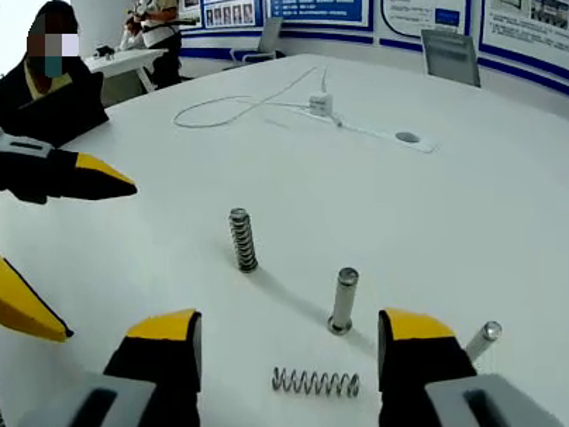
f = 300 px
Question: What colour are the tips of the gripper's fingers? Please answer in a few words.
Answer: Yellow-orange

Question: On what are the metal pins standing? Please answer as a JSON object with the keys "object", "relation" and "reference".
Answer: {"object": "metal pins", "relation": "on", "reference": "table"}

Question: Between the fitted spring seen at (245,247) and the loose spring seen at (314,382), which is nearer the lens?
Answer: The loose spring

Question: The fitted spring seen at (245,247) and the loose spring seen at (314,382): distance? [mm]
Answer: 113 mm

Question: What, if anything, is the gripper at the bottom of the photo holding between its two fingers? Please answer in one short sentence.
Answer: The gripper is not holding anything.

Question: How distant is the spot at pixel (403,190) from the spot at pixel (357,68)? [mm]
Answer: 738 mm

